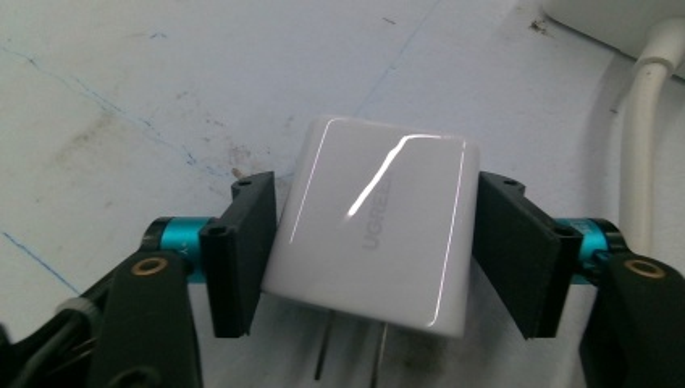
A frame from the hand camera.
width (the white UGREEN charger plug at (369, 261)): 4.1cm
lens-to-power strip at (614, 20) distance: 12.2cm
